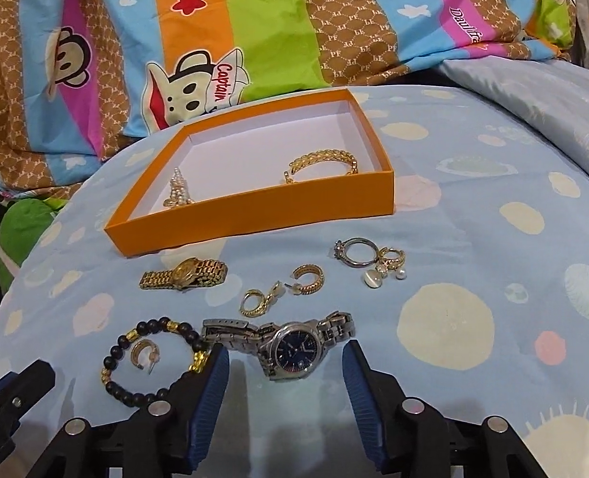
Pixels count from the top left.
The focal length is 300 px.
<question>Say which is more distant from the camera: the spot at pixel x=437, y=106 or the spot at pixel x=198, y=93. Return JSON.</question>
<answer>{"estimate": "spot at pixel x=198, y=93"}</answer>
<question>Please report how much more distance separates the camera from the spot at pixel x=228, y=38 than from the spot at pixel x=301, y=220. (Unit: mm) Roughly is fine. Return JSON.</question>
<answer>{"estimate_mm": 269}</answer>
<question>How far into the scene is the spot at pixel x=138, y=198, counting from the camera? (Unit: mm) Roughly is fine. Return JSON.</question>
<answer>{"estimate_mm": 238}</answer>
<question>Which one is deeper in the image, the spot at pixel x=491, y=351 or the spot at pixel x=165, y=302? Return JSON.</question>
<answer>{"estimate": "spot at pixel x=165, y=302"}</answer>
